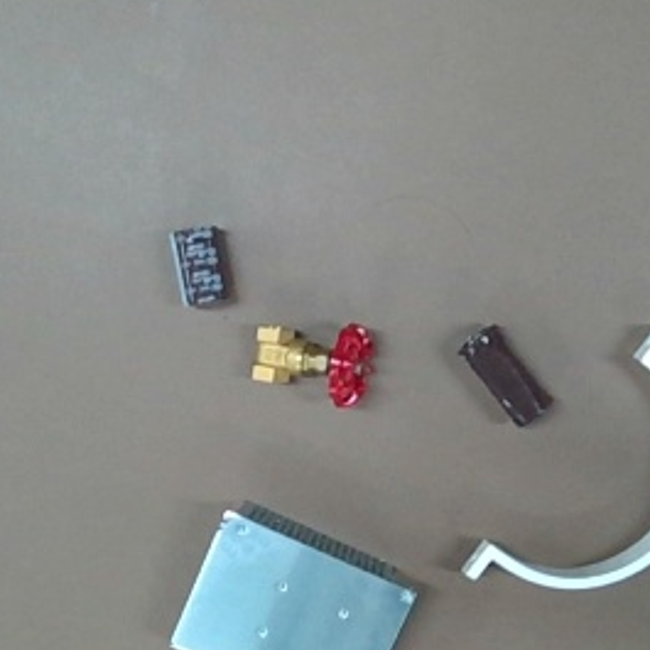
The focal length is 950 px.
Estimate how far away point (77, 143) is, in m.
0.600
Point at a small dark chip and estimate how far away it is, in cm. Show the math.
Location: (486, 351)
Edge pixels: (476, 334), (539, 419)
Span in pixels = √((539 - 476)² + (419 - 334)²) = 106 px
Actual span ≈ 6.6 cm
Distance from the camera = focal length × actual span / span in pixels = 950 × 6.6 / 106 = 59.2 cm
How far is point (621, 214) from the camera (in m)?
0.591
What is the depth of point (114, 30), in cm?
58.9
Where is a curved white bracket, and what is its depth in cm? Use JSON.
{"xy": [648, 548], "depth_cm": 59.8}
